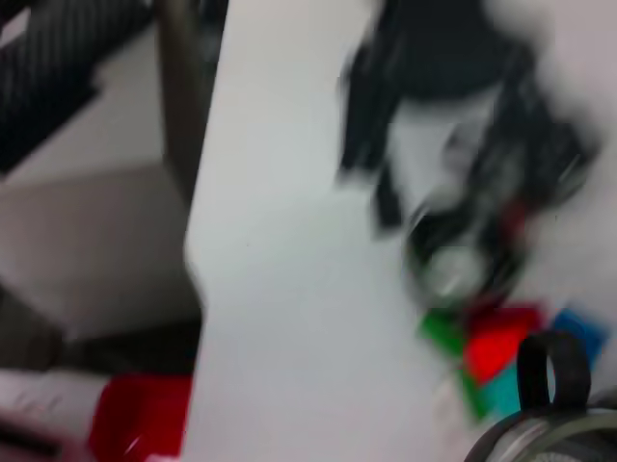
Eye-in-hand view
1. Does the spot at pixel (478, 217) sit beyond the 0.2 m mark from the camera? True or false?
true
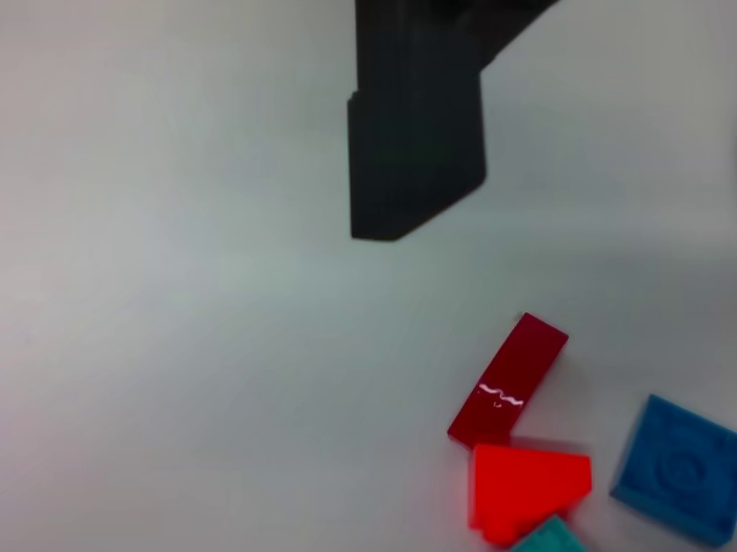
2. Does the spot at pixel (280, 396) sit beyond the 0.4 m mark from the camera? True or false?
false
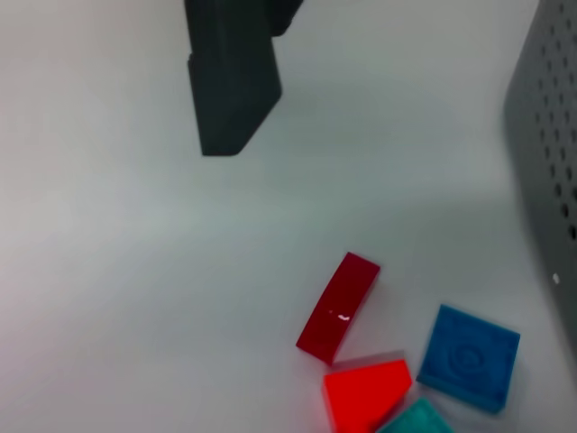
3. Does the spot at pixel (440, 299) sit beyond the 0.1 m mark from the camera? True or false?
true
